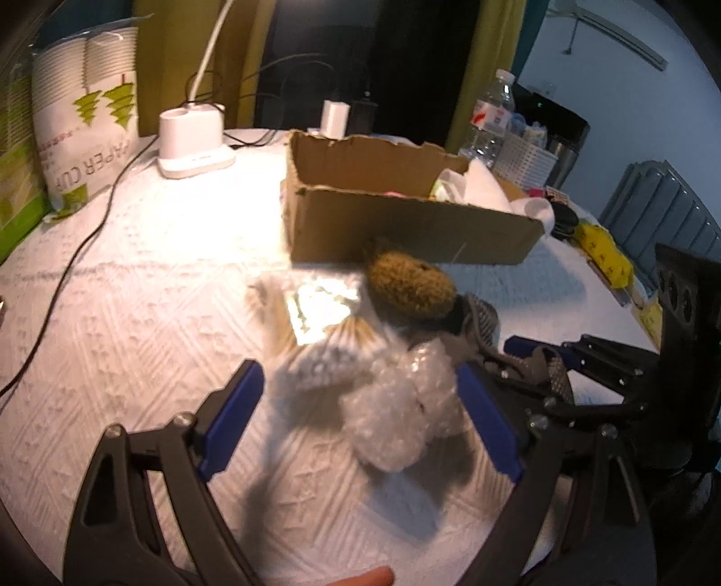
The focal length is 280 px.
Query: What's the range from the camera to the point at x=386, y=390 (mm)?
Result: 114 millimetres
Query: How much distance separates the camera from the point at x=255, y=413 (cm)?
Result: 12.4 centimetres
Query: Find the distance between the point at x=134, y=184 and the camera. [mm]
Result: 234 millimetres
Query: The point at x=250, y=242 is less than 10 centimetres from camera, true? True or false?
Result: false
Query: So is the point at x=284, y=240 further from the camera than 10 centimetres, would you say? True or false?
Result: true
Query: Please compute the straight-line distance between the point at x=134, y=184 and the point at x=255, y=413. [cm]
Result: 30.9 centimetres
